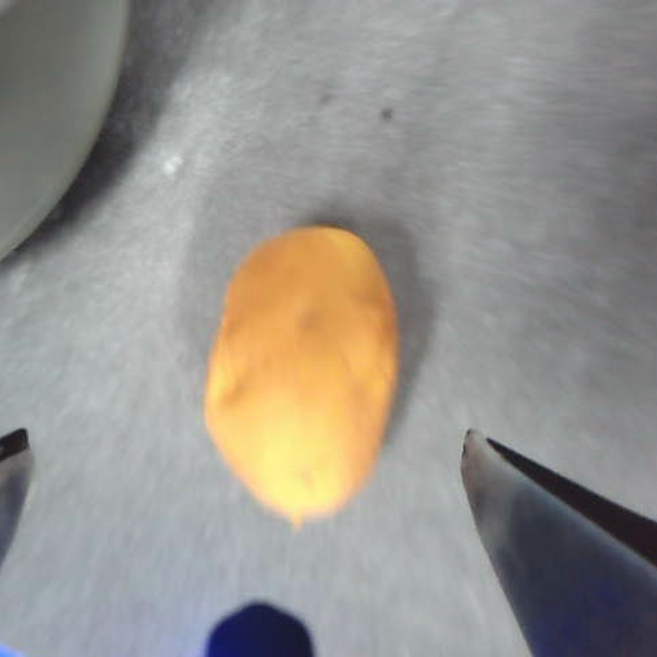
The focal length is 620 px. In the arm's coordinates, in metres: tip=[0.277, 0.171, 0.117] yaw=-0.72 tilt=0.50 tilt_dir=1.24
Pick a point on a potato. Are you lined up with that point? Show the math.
Potato: pixel (303, 370)
Spot straight below the gripper: (282, 429)
Gap right in the image: about 0.006 m
Gap up in the image: about 0.017 m
Image right, in the arm's axes = (cos(yaw), sin(yaw)) = (cos(-0.72), sin(-0.72)) = (0.752, -0.659)
Image up, in the arm's axes = (-sin(yaw), cos(yaw)) = (0.659, 0.752)
Move = gap right * image right + gap up * image up = 0.006 * (0.752, -0.659) + 0.017 * (0.659, 0.752) = (0.016, 0.009) m
New position = tip + move = (0.277, 0.171) + (0.016, 0.009) = (0.293, 0.180) m
Distance to move = sqrt(0.016^2 + 0.009^2) = 0.018 m
Lined up (within 0.02 m)? 0.018 < 0.02, so yes
